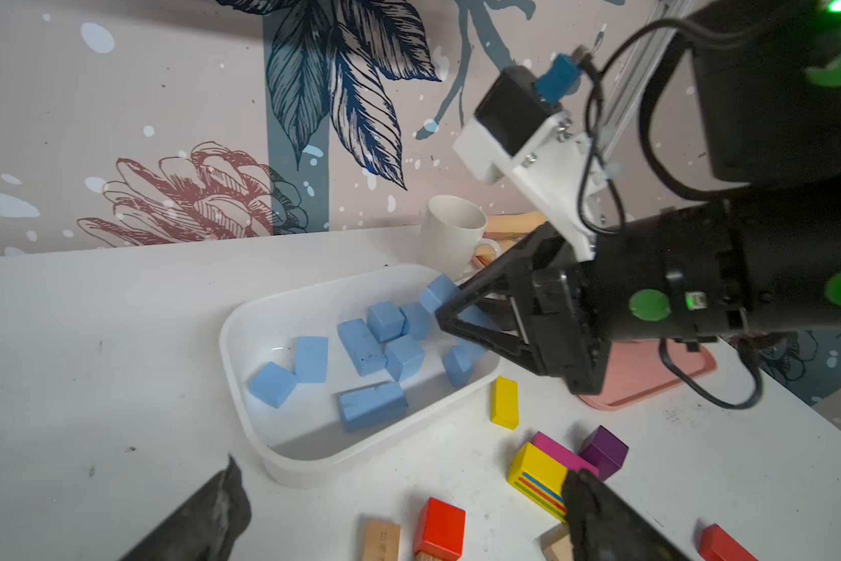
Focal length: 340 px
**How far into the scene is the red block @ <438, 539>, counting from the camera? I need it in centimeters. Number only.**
23.9

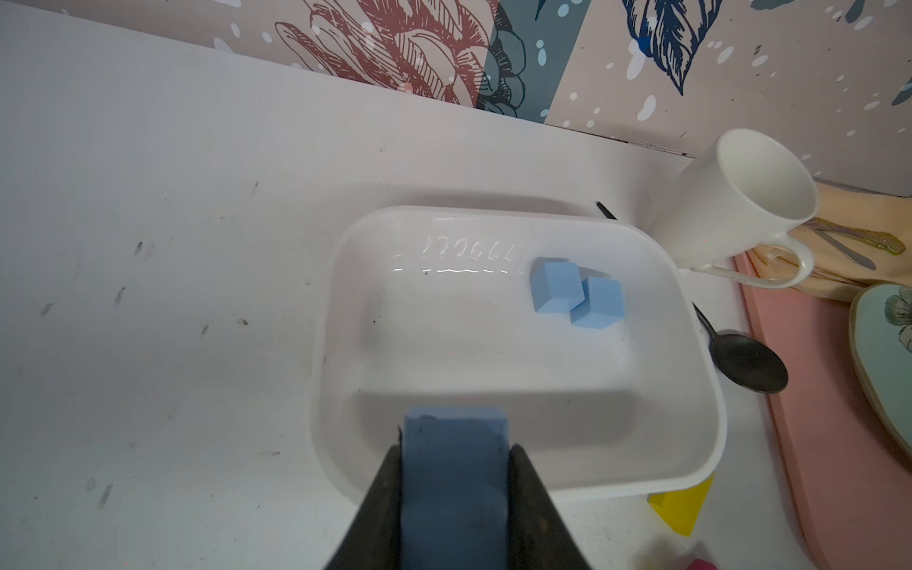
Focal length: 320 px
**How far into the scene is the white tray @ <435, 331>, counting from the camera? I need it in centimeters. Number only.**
24.9

